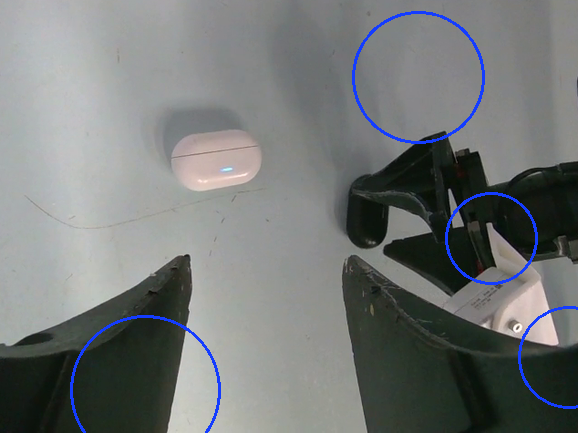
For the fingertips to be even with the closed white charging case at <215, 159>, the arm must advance 12.2 cm.
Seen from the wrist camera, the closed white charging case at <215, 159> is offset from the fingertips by 3.6 cm left.
